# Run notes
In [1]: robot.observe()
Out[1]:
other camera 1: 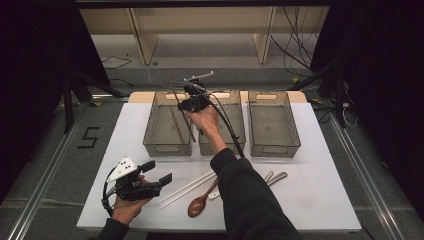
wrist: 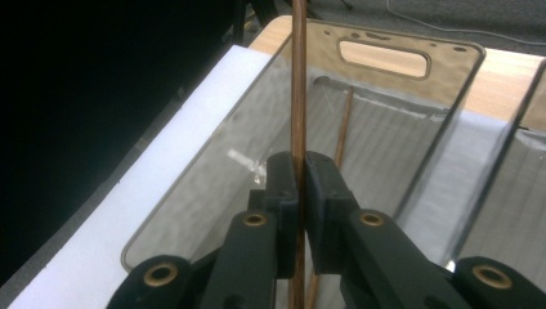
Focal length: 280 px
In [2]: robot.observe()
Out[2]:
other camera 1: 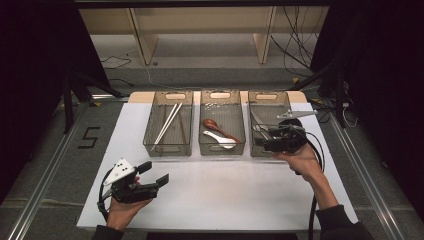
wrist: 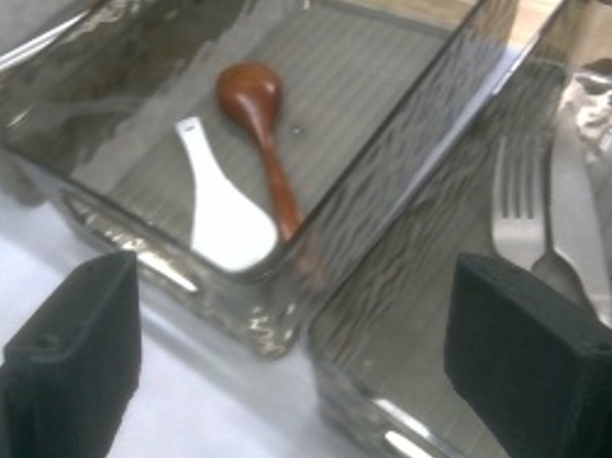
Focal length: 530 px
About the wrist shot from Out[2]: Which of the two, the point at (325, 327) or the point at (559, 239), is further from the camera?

point at (559, 239)

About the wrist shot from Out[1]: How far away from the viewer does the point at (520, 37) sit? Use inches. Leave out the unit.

41.1

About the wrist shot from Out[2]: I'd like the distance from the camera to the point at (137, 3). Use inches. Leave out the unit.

12.1

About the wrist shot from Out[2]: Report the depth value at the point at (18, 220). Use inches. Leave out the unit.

11.9

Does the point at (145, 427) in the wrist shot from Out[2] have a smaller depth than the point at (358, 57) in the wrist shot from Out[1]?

Yes

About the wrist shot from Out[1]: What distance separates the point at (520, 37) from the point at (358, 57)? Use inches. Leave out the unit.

47.6

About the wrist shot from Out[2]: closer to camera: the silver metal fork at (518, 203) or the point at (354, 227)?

point at (354, 227)

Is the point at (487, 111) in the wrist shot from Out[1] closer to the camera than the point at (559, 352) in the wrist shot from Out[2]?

No

